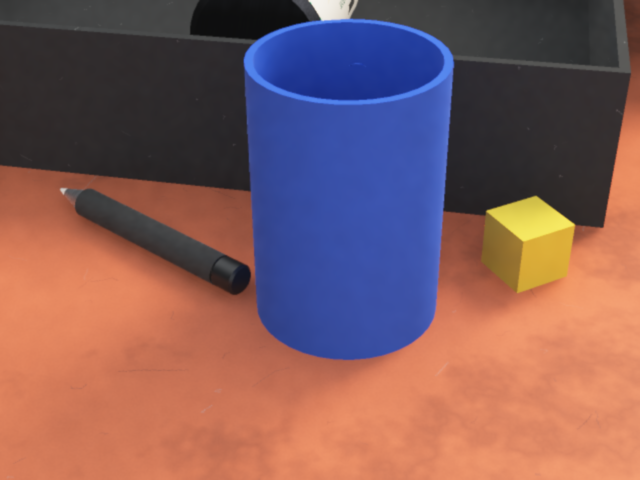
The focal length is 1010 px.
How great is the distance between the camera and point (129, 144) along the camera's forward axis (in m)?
0.479

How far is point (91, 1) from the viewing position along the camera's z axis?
68.2 centimetres

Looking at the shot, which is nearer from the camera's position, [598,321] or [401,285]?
[401,285]

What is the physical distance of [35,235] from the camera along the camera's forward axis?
0.449 m

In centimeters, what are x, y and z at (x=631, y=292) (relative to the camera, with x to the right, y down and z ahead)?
(12.7, 2.1, 41.1)

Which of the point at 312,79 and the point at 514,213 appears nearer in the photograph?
the point at 312,79

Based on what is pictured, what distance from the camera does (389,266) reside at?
357 millimetres

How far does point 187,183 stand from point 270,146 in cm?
15.2

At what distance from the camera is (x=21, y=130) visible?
1.600ft

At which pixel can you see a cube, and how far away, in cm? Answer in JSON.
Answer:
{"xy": [527, 243], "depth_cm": 39.9}

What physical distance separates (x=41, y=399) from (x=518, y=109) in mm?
226

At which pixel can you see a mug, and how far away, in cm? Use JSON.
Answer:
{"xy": [347, 183], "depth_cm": 33.5}

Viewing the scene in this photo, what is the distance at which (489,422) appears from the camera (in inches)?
13.77

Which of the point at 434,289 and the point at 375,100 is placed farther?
the point at 434,289

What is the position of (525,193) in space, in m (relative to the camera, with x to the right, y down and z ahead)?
(0.092, -0.021, 0.450)

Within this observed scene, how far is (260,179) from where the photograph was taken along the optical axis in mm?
355

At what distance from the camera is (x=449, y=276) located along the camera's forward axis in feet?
1.382

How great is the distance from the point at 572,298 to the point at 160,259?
0.568 feet

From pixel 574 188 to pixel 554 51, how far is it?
0.620ft
